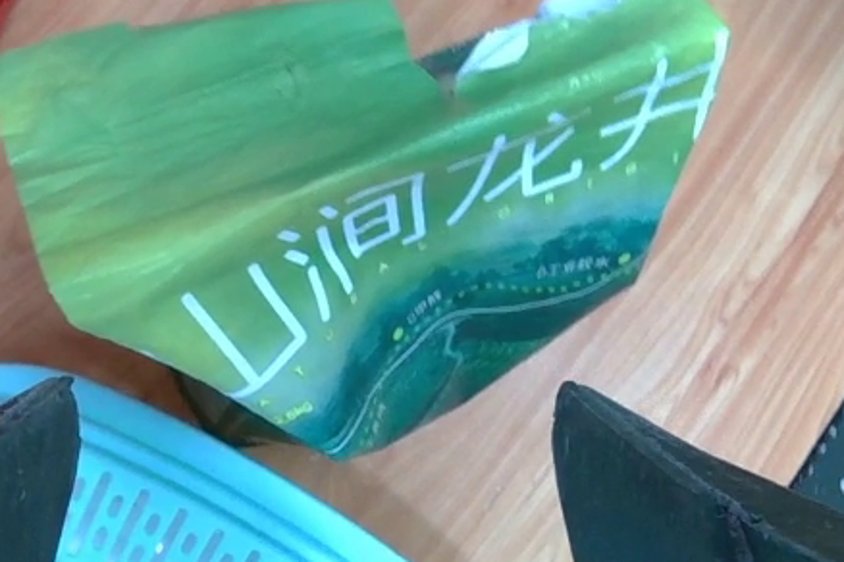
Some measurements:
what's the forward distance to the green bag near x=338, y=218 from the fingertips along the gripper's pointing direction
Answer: 7.8 centimetres.
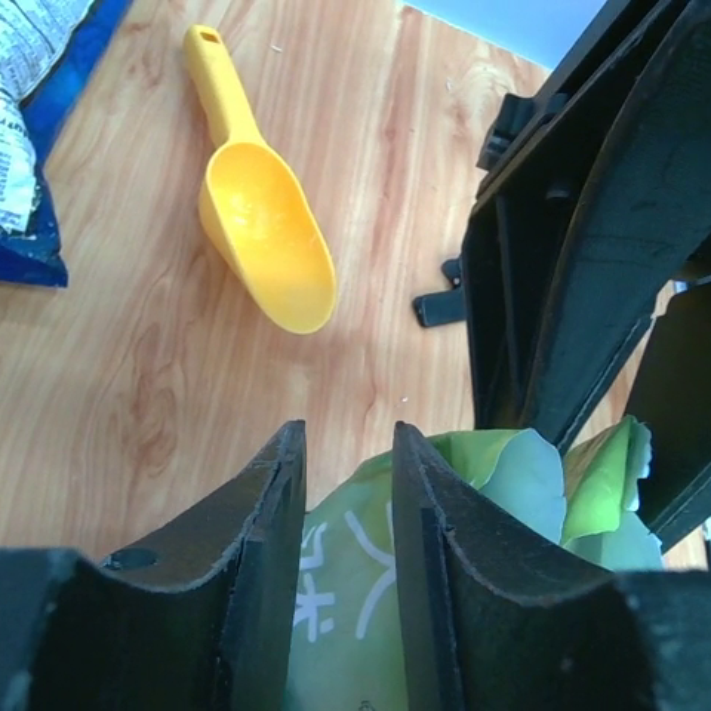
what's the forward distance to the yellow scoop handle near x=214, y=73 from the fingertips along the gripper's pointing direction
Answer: 29.6 centimetres.
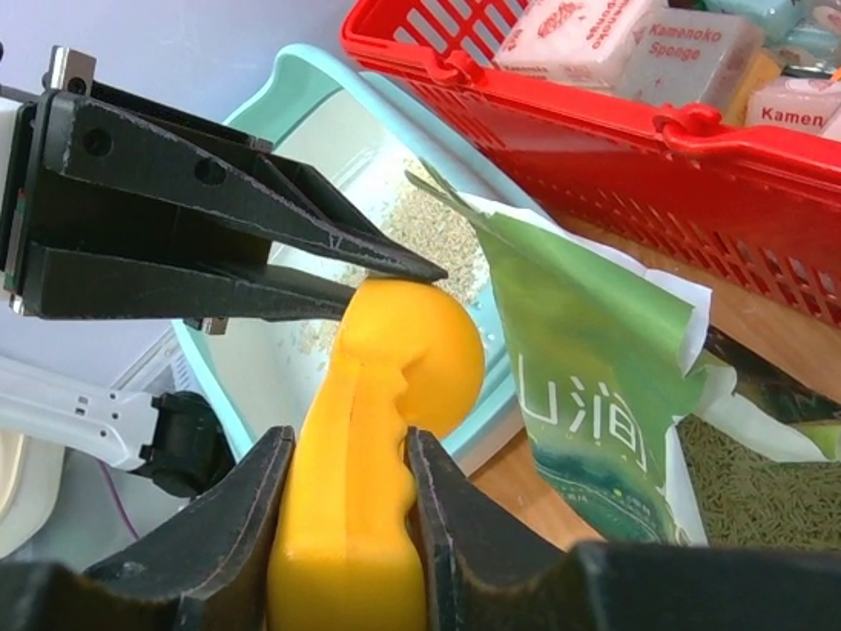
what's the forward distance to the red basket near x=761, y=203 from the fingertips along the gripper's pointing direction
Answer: 17.0 centimetres.
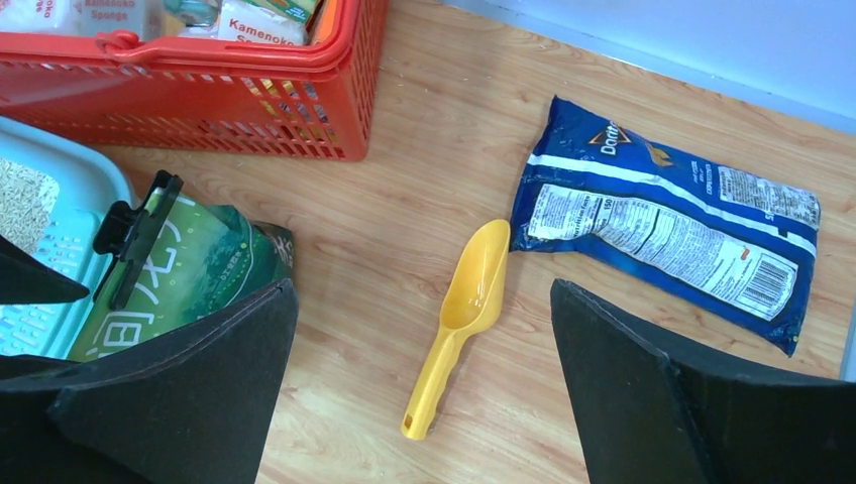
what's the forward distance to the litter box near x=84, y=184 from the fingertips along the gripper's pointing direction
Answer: 21.0 centimetres.
